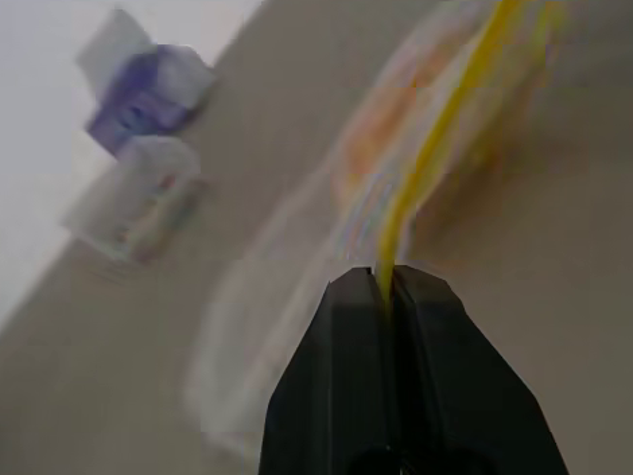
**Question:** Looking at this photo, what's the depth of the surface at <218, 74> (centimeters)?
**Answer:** 64.3 cm

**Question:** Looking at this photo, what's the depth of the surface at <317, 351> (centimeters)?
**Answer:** 7.1 cm

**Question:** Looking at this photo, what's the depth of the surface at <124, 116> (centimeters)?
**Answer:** 60.6 cm

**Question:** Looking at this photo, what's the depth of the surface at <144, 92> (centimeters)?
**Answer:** 59.7 cm

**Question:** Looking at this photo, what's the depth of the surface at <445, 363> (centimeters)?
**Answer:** 6.8 cm

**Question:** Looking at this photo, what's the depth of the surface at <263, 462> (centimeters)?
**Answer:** 6.0 cm

